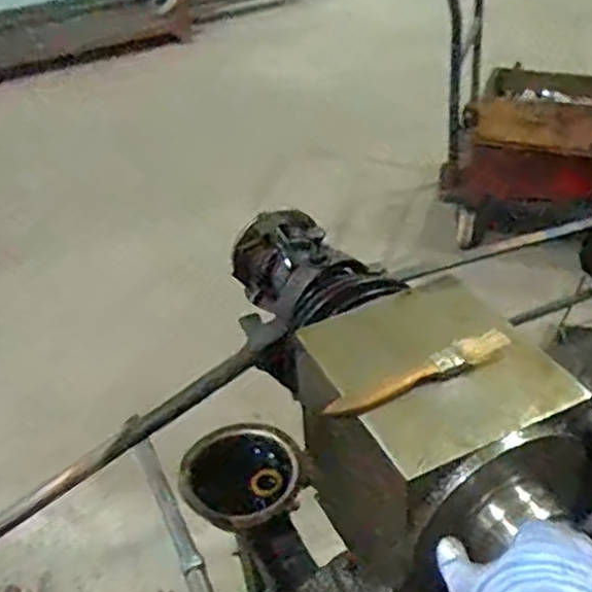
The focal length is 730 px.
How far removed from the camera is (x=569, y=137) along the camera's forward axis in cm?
231.8

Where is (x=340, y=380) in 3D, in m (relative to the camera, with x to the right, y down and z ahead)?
(0.038, 0.072, 0.620)

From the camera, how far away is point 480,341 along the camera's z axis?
54.2 centimetres

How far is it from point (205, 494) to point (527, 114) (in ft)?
6.20

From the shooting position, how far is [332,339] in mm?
606

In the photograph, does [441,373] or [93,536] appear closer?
[441,373]

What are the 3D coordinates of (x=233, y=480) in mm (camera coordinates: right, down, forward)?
(-69, 202, 791)

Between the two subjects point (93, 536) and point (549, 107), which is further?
point (549, 107)

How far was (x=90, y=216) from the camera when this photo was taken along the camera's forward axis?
1.04m

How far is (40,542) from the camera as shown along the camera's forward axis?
1.82m

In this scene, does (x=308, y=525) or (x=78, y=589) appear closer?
(x=308, y=525)

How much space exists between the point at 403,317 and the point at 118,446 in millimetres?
266

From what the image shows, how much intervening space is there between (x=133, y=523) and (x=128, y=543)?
59 mm

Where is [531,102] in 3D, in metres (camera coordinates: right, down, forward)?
(0.737, -0.605, 2.274)

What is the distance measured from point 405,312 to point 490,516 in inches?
7.15

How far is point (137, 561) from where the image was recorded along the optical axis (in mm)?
1935

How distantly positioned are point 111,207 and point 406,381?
717 millimetres

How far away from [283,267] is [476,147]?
1.72 metres

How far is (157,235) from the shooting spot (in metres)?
1.31

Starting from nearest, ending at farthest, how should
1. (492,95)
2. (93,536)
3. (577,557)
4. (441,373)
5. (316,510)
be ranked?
(577,557) < (441,373) < (316,510) < (93,536) < (492,95)

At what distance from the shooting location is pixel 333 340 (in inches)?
23.90

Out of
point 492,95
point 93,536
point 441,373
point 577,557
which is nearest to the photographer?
point 577,557

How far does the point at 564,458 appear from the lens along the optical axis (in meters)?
0.73
